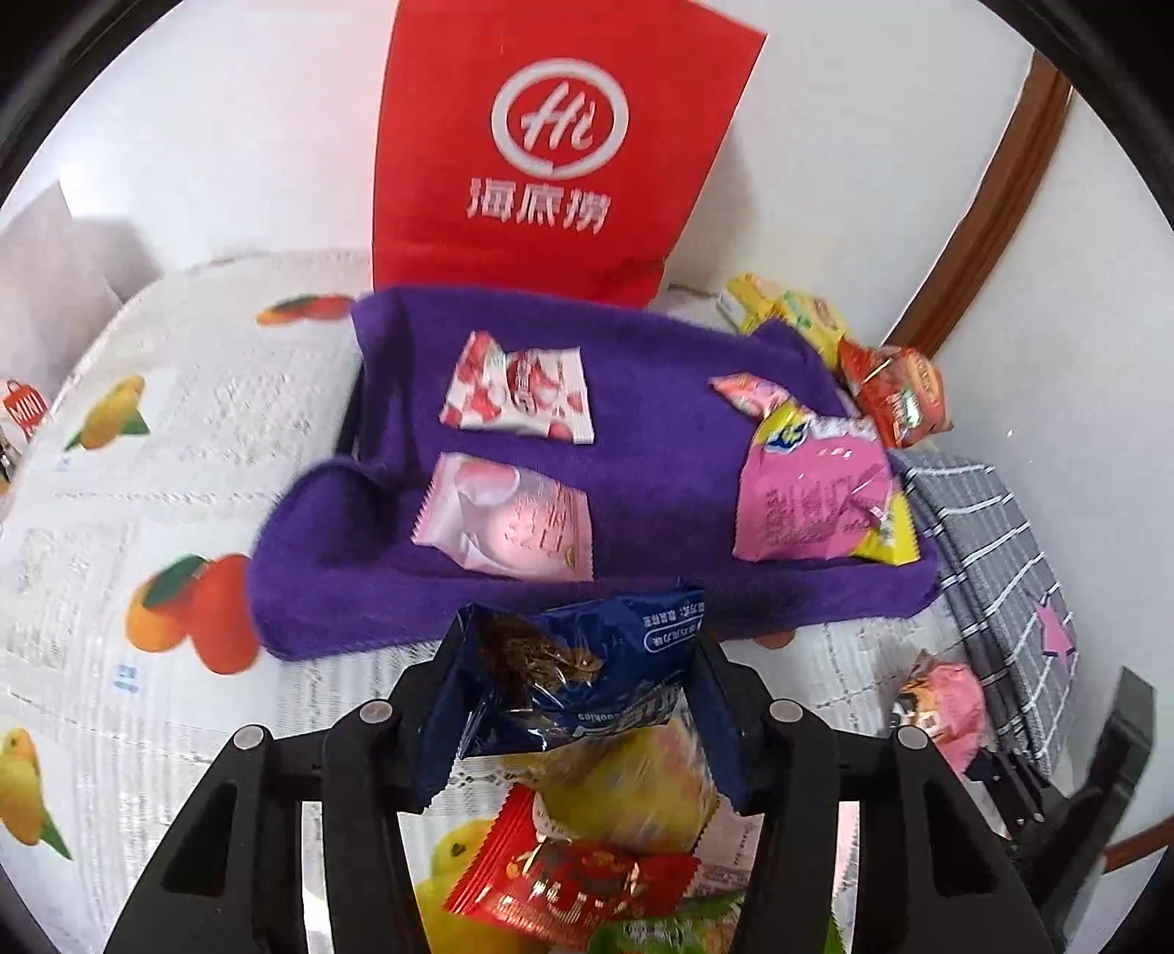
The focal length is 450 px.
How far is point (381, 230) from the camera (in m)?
0.246
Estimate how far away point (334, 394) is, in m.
0.224
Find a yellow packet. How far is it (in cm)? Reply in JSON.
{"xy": [748, 299], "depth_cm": 38.2}
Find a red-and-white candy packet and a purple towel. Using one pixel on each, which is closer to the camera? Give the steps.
Red-and-white candy packet: at (523, 392), depth ≈ 23.6 cm
Purple towel: at (340, 577), depth ≈ 13.2 cm
Depths: 13.2 < 23.6
Answer: purple towel
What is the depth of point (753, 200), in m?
0.365
